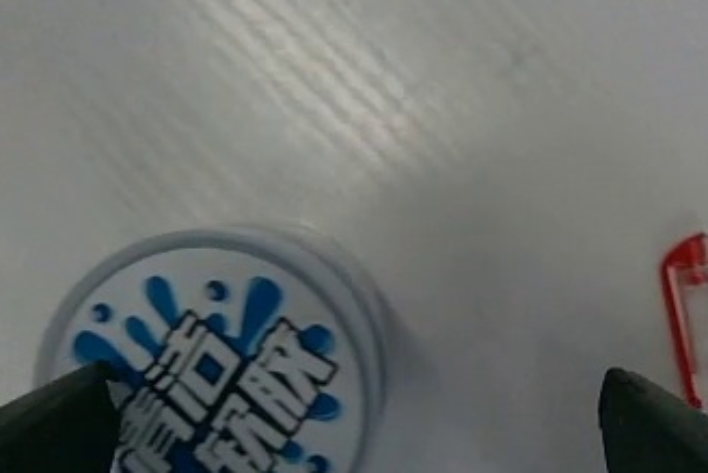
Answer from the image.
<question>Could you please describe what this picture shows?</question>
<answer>A round tub with a white lid printed with blue splashes and Chinese characters sits on a pale surface, with part of a red object at the right edge and dark gripper tips in the lower corners.</answer>
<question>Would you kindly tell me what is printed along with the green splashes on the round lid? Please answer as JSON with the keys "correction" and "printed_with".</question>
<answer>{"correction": "The splashes are blue, not green.", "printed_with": "Chinese characters"}</answer>
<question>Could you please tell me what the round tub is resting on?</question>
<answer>On a pale, streaked surface</answer>
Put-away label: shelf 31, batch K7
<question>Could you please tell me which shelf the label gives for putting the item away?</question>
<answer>The label says it should go on shelf 31.</answer>
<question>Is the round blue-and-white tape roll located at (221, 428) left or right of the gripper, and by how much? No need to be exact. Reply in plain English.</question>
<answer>For the round blue-and-white tape roll located at (221, 428): 1 inch to the left.</answer>
